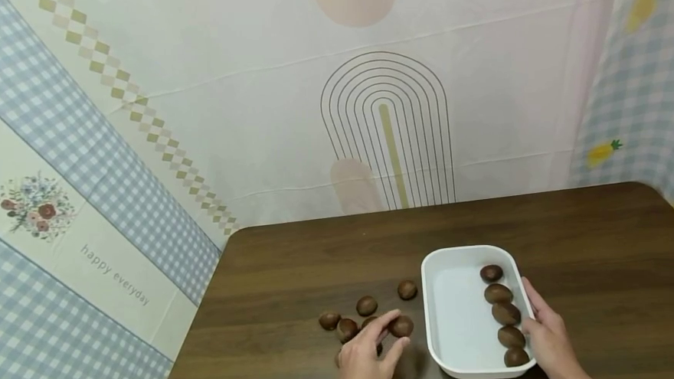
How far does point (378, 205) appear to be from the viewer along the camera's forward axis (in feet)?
2.895

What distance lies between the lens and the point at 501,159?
74.9cm

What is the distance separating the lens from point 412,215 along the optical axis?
86.3 cm

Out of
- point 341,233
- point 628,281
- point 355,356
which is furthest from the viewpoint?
point 341,233

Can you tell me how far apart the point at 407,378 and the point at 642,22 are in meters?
0.744

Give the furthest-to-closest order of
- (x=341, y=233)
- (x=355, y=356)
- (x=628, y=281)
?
(x=341, y=233)
(x=628, y=281)
(x=355, y=356)

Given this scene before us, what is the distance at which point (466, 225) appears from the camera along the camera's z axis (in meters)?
0.798

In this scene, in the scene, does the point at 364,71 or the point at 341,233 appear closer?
the point at 364,71

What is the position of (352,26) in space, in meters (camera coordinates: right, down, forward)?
(0.026, -0.291, 0.590)

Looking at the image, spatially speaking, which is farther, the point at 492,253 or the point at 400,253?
the point at 400,253

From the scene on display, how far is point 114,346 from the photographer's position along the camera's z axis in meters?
0.587

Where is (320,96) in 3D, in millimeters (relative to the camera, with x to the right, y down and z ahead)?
(-30, -192, 694)

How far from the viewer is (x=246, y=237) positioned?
93.2 cm

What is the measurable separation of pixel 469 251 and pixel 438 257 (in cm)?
6.0

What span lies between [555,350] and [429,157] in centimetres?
45.4

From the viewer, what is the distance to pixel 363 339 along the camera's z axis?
48.8 cm

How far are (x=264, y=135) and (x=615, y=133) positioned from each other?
0.713 metres

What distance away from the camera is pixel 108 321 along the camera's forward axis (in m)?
0.584

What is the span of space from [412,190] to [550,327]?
1.419ft

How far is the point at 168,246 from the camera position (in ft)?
2.416

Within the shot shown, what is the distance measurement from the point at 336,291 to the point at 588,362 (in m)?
0.446

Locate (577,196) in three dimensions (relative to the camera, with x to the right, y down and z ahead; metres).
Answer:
(0.549, 0.018, 0.780)

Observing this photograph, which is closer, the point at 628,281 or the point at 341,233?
the point at 628,281
